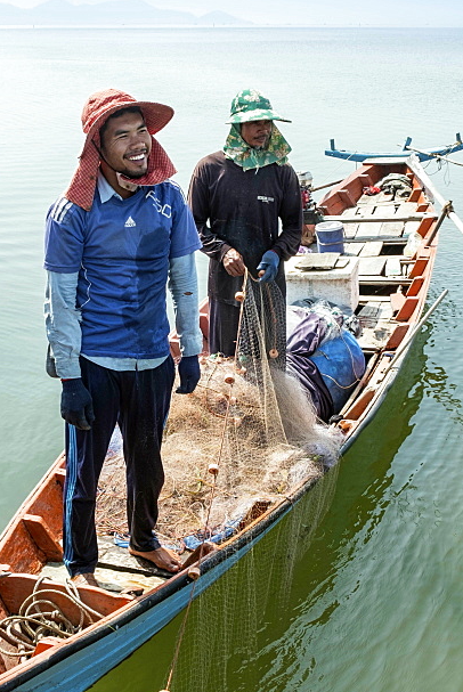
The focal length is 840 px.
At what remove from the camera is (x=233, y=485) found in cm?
491

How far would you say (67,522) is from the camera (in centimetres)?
393

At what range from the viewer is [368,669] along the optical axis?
4.83 meters

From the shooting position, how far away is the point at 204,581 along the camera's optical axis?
4181mm

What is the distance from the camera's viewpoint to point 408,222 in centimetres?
1038

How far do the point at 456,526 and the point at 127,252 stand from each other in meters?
3.81

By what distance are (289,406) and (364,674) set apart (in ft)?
5.34

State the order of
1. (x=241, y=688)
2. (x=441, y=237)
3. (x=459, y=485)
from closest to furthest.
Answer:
(x=241, y=688), (x=459, y=485), (x=441, y=237)

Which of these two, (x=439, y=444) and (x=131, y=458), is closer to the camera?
(x=131, y=458)

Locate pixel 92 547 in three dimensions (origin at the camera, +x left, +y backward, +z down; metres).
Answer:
(0.66, -4.02, 0.96)

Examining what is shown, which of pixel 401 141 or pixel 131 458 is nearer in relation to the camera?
pixel 131 458

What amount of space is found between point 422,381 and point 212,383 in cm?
361

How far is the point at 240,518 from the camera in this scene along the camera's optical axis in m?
4.69

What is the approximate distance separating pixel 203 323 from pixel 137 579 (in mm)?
3006

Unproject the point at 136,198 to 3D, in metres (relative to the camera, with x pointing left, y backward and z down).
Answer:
(0.39, -3.39, -0.60)

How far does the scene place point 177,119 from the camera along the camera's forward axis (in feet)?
91.6

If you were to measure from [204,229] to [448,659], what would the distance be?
295 cm

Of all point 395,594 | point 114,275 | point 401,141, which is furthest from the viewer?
point 401,141

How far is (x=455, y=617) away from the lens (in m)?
5.23

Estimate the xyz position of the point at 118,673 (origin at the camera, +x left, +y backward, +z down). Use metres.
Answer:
(0.61, -4.49, 1.74)

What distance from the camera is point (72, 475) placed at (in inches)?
147

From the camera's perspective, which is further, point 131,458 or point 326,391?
point 326,391

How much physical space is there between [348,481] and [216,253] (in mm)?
2357
